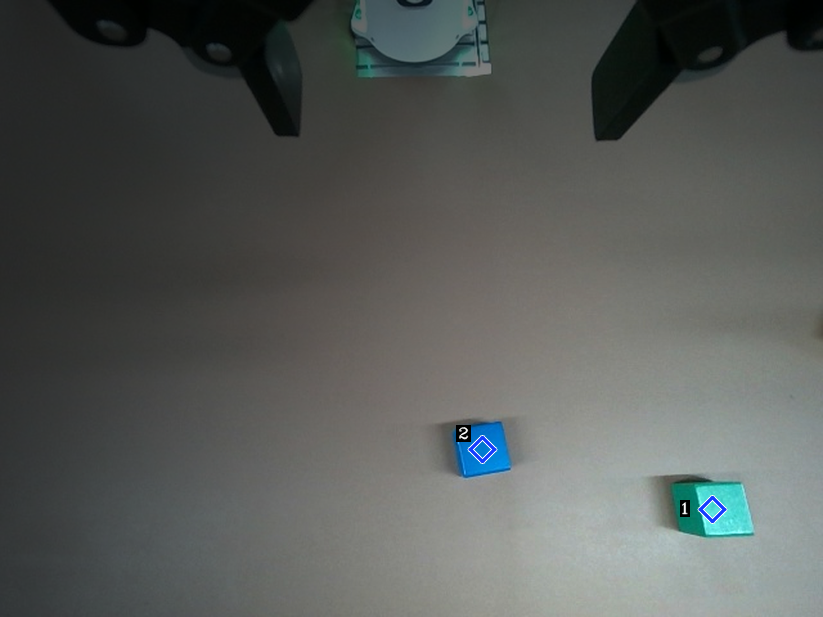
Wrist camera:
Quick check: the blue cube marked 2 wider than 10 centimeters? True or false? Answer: False
